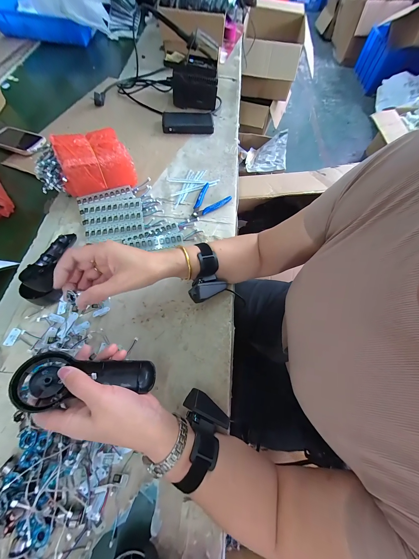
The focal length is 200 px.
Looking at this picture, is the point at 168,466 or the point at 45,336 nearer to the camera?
the point at 168,466

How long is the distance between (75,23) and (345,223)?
1.33m

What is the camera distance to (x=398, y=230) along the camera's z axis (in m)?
0.19

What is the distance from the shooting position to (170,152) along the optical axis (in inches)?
23.00

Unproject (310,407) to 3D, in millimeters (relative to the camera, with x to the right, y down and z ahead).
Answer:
(134, 170, 269)

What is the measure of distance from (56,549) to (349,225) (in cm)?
53.1

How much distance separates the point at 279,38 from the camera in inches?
49.69

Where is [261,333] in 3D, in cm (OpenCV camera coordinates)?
(12.0, 12.4, 47.0)

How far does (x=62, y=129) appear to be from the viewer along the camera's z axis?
630 mm

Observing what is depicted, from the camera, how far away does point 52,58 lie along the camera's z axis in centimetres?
94.8

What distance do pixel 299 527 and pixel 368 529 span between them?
0.299ft

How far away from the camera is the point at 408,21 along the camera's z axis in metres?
1.56

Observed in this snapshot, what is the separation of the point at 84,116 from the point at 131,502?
0.95 m

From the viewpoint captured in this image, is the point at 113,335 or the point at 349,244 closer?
the point at 349,244

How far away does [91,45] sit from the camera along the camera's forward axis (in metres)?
0.91

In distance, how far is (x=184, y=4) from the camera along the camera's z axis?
67.6 centimetres

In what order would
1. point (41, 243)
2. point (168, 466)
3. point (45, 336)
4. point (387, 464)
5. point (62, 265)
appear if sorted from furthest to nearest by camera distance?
point (41, 243)
point (45, 336)
point (62, 265)
point (168, 466)
point (387, 464)

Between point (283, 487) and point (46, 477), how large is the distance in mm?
314

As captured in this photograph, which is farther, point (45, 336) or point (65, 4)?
point (65, 4)

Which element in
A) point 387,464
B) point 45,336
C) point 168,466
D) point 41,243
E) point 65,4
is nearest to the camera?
point 387,464

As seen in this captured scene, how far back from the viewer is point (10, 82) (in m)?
0.75

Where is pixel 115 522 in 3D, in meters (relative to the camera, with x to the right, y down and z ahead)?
(-0.124, 0.322, 0.269)

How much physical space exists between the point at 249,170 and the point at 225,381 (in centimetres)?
120.1
